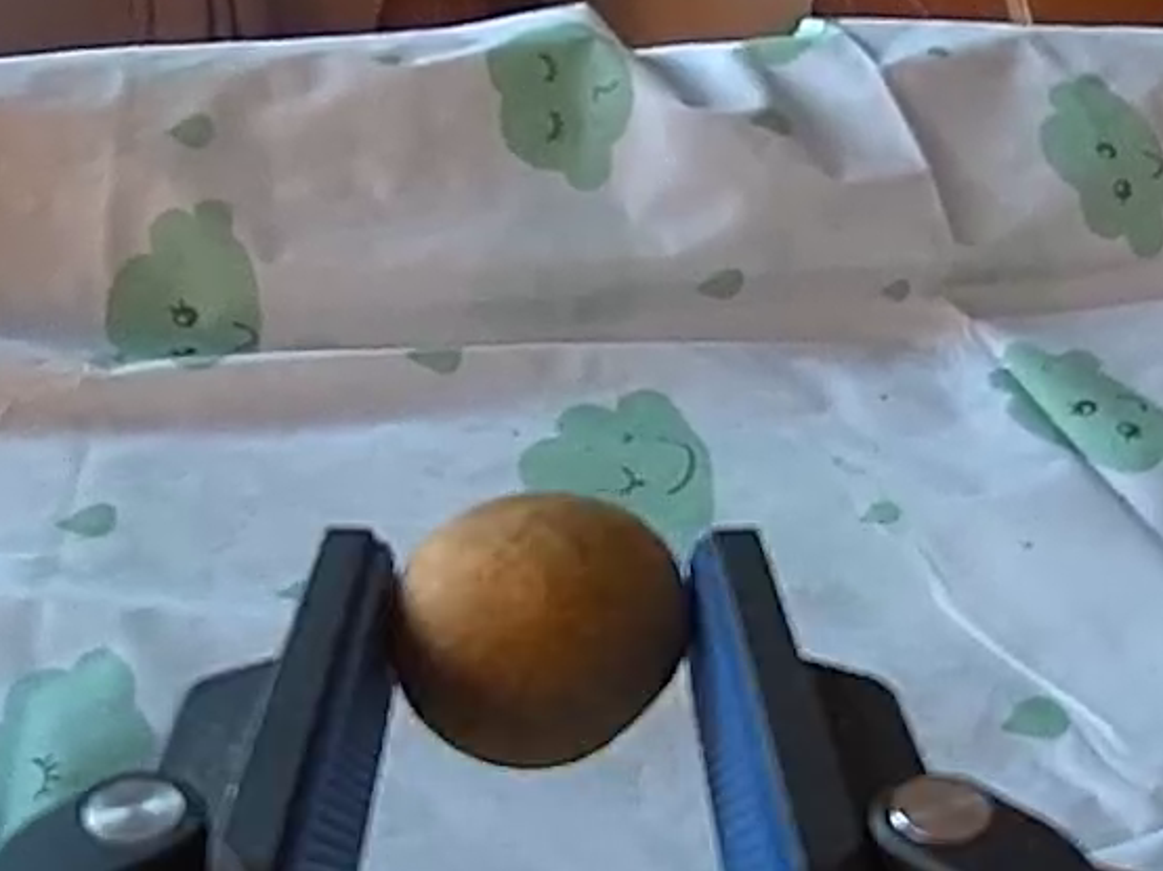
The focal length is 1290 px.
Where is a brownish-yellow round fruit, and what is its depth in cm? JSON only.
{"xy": [546, 624], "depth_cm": 10.5}
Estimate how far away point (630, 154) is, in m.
0.367
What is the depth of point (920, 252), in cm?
36.1
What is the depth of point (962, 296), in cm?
36.0
